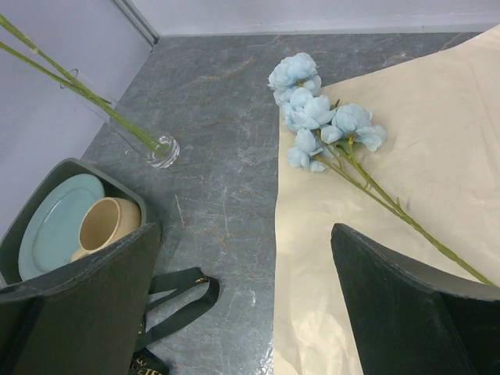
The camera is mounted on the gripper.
Considering the light blue bloom @ (351, 121) and the orange-tan paper @ (434, 101), the object farther from the gripper's fingertips is the orange-tan paper.
The vase @ (157, 148), compared to the light blue bloom @ (351, 121), appears on the left side in the image.
Pushing the light blue bloom @ (351, 121) to the vase @ (157, 148) moves it, in depth from the camera, farther
